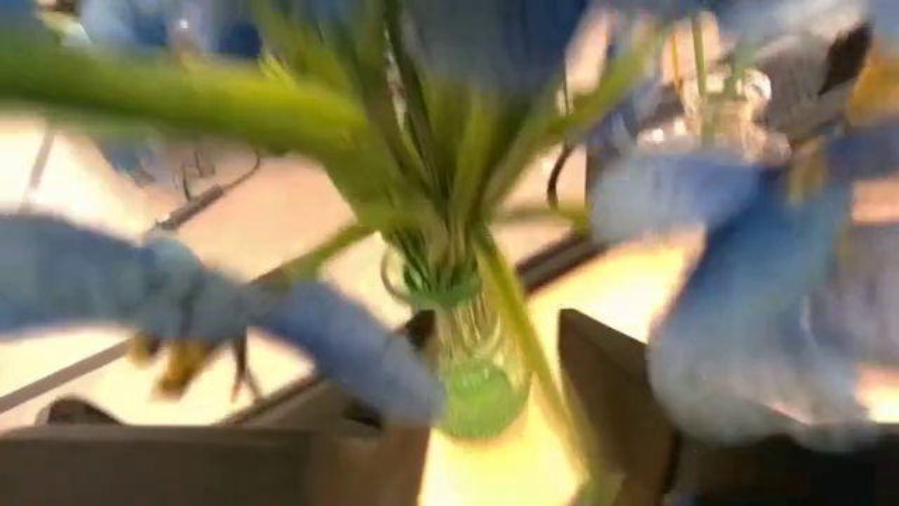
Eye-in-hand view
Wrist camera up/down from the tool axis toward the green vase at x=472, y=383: Down.
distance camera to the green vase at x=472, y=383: 22.7 centimeters.
